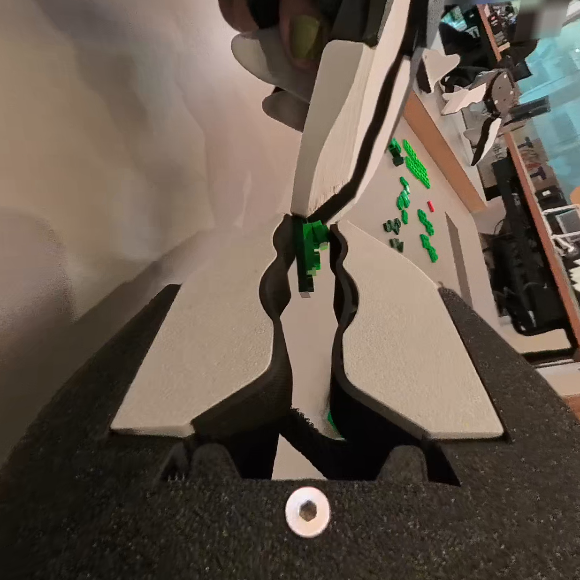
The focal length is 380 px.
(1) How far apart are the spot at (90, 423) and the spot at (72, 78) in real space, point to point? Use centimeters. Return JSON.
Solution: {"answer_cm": 13}
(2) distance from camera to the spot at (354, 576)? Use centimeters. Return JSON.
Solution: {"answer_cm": 5}
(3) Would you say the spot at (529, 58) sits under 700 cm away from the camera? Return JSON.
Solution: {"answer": true}
